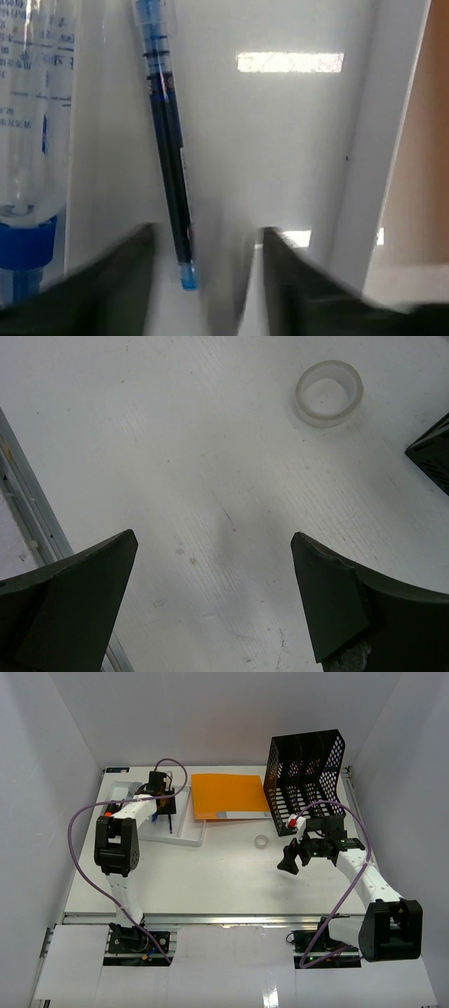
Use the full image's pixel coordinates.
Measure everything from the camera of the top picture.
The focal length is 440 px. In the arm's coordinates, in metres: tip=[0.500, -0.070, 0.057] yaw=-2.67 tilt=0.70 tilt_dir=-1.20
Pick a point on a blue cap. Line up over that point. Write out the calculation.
Blue cap: at (22, 242)
Going straight down, the gripper lands at: (204, 215)
Gap right in the image: about -0.063 m
Gap up in the image: about -0.003 m
Image right, in the arm's axes = (cos(yaw), sin(yaw)) = (cos(-2.67), sin(-2.67)) = (-0.891, -0.454)
Image up, in the arm's axes = (-sin(yaw), cos(yaw)) = (0.454, -0.891)
Move = gap right * image right + gap up * image up = -0.063 * (-0.891, -0.454) + (-0.003) * (0.454, -0.891) = (0.055, 0.031) m
Target = tip + move = (0.500, -0.070) + (0.055, 0.031) = (0.555, -0.039) m
Distance to move = sqrt(0.055^2 + 0.031^2) = 0.063 m
Lined up to begin with (within 0.02 m)? 0.063 >= 0.02, so no
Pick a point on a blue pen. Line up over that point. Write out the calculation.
Blue pen: at (167, 137)
Going straight down, the gripper lands at: (204, 215)
Gap right in the image: about -0.013 m
Gap up in the image: about 0.031 m
Image right, in the arm's axes = (cos(yaw), sin(yaw)) = (cos(-2.67), sin(-2.67)) = (-0.891, -0.454)
Image up, in the arm's axes = (-sin(yaw), cos(yaw)) = (0.454, -0.891)
Move = gap right * image right + gap up * image up = -0.013 * (-0.891, -0.454) + 0.031 * (0.454, -0.891) = (0.026, -0.022) m
Target = tip + move = (0.500, -0.070) + (0.026, -0.022) = (0.526, -0.092) m
Distance to move = sqrt(0.026^2 + (-0.022)^2) = 0.034 m
Lined up to begin with (within 0.02 m)? 0.034 >= 0.02, so no
